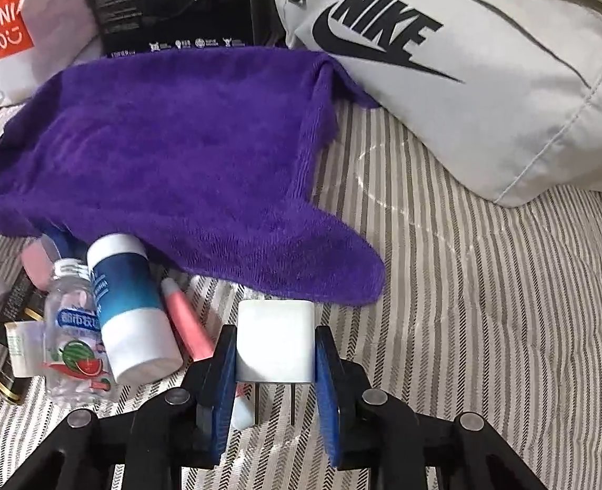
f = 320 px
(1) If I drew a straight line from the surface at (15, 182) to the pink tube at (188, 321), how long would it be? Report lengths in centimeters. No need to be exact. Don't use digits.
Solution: twenty-five centimetres
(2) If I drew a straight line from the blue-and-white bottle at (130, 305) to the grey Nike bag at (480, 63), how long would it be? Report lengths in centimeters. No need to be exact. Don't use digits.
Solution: twenty-three centimetres
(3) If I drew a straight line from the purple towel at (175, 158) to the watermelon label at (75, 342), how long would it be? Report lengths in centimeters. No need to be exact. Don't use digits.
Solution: fifteen centimetres
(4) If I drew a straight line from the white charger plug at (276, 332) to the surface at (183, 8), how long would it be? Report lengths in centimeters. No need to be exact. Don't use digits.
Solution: thirty-six centimetres
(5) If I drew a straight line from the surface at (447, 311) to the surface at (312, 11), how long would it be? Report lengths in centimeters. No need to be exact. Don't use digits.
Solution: twenty-six centimetres
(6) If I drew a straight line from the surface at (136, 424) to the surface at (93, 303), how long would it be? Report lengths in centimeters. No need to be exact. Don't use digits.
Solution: twelve centimetres
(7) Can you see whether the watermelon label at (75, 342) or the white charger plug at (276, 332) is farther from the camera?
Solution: the watermelon label
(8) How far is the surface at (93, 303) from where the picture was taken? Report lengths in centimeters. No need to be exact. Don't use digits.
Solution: fifteen centimetres
